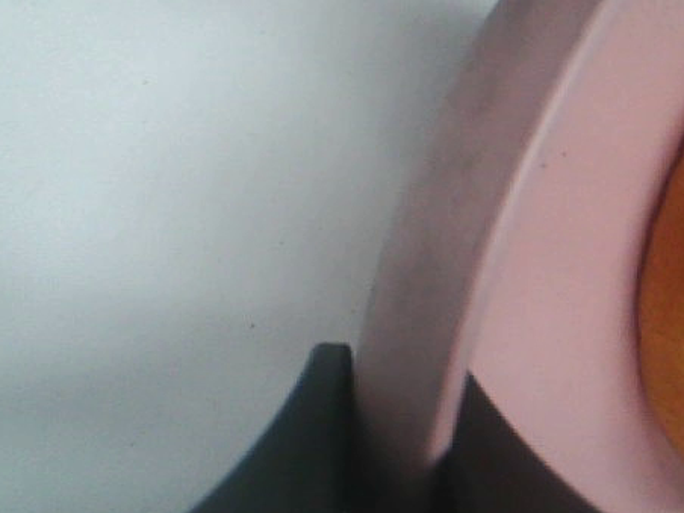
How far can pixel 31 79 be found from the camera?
0.17 metres

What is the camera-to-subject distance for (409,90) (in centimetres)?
23.3

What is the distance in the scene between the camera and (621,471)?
15.7 cm

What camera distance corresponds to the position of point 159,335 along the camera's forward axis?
20.2 centimetres

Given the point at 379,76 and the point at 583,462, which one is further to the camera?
the point at 379,76

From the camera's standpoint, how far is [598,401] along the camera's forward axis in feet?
0.49

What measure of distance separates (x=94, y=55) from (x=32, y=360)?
0.07 metres

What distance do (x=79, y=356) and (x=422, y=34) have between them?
13.6 cm

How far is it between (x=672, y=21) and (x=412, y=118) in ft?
0.37

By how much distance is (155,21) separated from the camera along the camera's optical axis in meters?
0.18

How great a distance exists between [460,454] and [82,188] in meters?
0.13

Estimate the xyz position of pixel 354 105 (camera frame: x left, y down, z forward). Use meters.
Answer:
(-0.004, -0.045, 0.222)

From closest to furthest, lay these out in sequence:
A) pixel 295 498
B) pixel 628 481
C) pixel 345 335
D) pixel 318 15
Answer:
pixel 295 498
pixel 628 481
pixel 318 15
pixel 345 335

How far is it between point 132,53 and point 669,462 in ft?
0.50

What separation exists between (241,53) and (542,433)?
12.1 cm

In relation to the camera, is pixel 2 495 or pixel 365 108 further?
pixel 365 108

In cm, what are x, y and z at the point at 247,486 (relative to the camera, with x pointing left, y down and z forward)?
(1.0, 2.3, 8.0)

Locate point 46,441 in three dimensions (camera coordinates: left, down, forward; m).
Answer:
(0.071, 0.044, 0.191)

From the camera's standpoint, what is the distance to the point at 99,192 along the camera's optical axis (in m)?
0.18

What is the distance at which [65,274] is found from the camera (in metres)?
0.18

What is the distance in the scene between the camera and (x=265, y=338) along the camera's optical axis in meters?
0.22

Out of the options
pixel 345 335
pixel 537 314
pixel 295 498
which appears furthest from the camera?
pixel 345 335

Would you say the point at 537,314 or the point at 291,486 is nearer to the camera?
the point at 291,486
